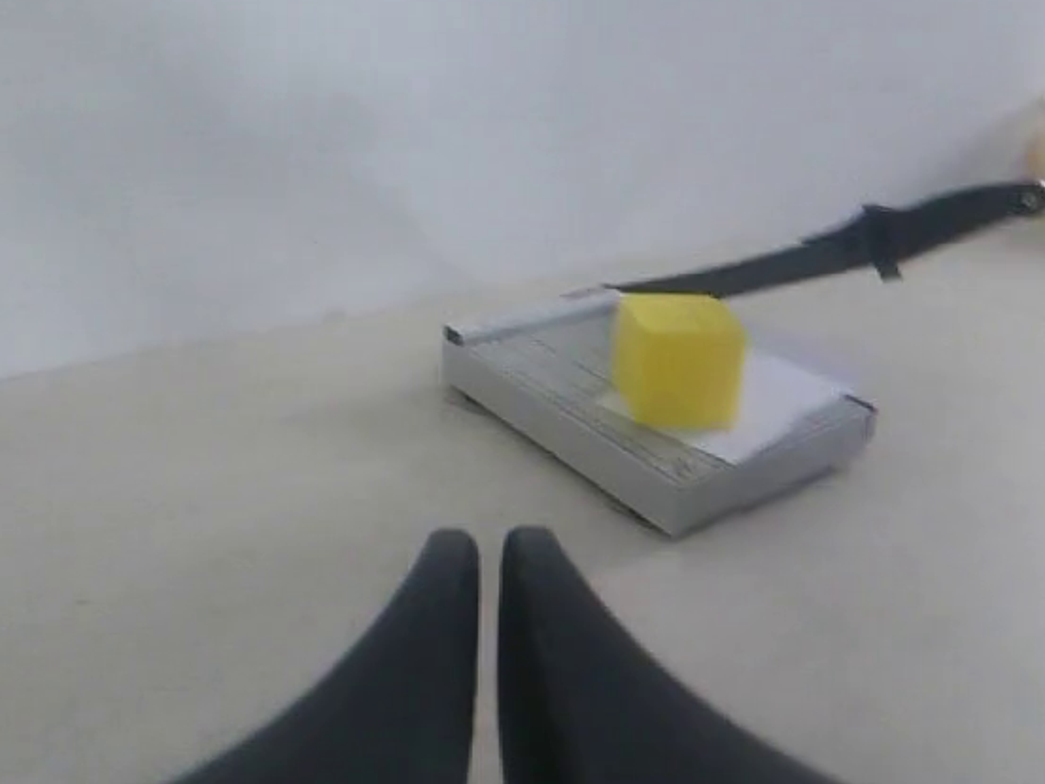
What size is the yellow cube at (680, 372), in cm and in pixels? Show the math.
True size ~ 8.2 cm
Opposite edges: (680, 295), (680, 427)
Size in the image = 427 - 295 = 132 px
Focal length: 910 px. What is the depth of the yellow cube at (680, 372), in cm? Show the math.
Distance from the camera = focal length * true size / size in the image = 910 * 8.2 / 132 = 56.5 cm
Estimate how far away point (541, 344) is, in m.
0.636
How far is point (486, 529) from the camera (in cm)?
50.1
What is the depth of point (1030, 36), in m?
1.191
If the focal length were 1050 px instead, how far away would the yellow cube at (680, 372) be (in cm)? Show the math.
Distance from the camera = focal length * true size / size in the image = 1050 * 8.2 / 132 = 65.2 cm
